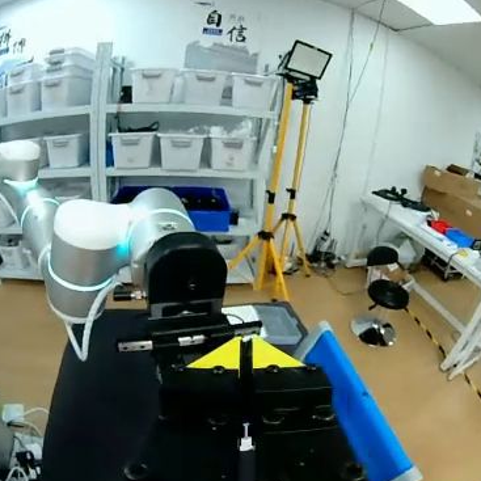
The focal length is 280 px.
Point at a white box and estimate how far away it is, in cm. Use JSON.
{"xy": [180, 148], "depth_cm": 158.1}
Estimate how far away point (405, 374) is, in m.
1.475
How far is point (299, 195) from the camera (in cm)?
256.0
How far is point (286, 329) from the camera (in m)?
0.743
